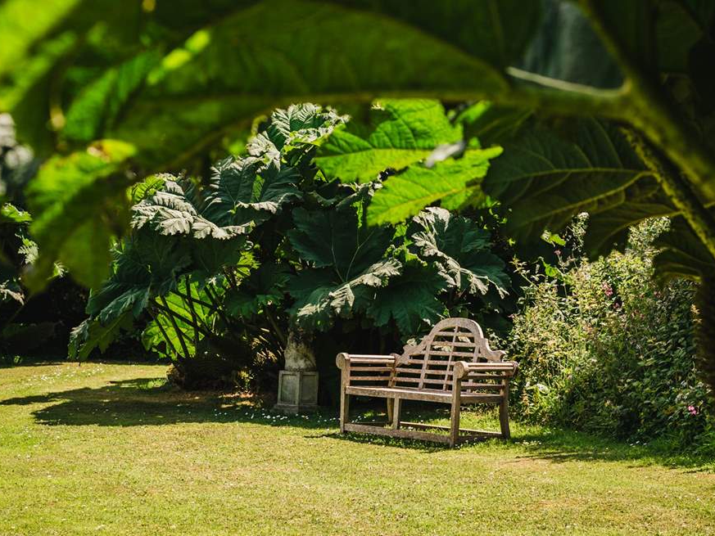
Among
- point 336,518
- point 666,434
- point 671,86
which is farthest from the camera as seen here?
point 666,434

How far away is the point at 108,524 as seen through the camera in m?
4.34

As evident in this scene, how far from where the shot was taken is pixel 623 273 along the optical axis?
24.1 ft

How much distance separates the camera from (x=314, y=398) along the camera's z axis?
857 centimetres

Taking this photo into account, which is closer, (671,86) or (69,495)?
(671,86)

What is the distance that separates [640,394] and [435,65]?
6624 millimetres

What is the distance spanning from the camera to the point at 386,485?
516 cm

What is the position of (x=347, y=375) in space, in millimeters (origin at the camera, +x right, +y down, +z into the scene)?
(-84, 924, 7285)

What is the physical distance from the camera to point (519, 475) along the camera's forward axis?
17.7 feet

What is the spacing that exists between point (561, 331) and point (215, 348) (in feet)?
12.7

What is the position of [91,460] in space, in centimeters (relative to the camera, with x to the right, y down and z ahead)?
(-187, 135, 599)

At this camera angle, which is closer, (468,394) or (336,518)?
(336,518)

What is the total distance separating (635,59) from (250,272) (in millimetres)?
8765

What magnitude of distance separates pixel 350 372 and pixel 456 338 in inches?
48.1

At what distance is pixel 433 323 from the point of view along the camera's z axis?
7940 millimetres

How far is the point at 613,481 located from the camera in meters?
5.11

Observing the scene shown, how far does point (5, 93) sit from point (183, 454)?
612cm

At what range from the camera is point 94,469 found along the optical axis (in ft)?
18.6

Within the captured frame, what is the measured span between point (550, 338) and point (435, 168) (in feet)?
23.7

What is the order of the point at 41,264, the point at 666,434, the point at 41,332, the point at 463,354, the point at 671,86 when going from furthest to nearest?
the point at 41,332 > the point at 463,354 > the point at 666,434 > the point at 671,86 > the point at 41,264

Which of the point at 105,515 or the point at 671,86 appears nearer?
the point at 671,86

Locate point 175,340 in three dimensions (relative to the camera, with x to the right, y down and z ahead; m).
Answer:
(-2.24, 0.90, 10.47)

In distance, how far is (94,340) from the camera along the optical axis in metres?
9.56
